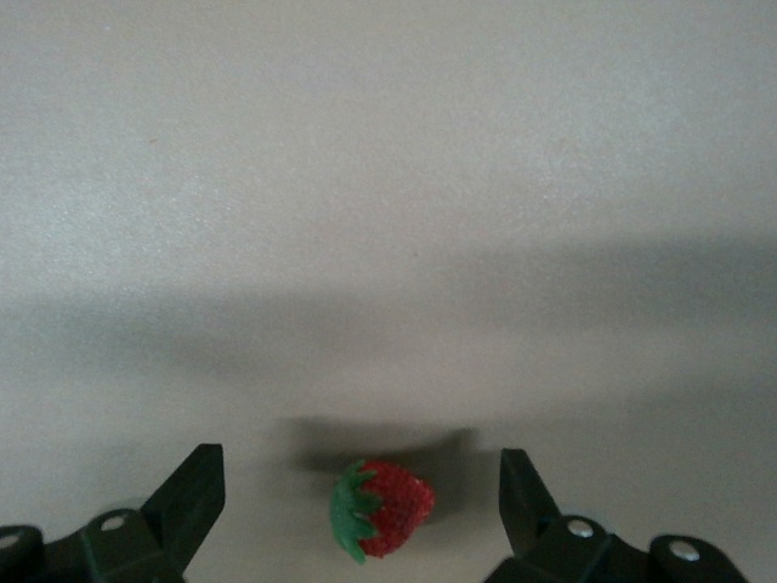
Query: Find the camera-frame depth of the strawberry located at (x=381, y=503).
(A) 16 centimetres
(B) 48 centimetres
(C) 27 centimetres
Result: (A)
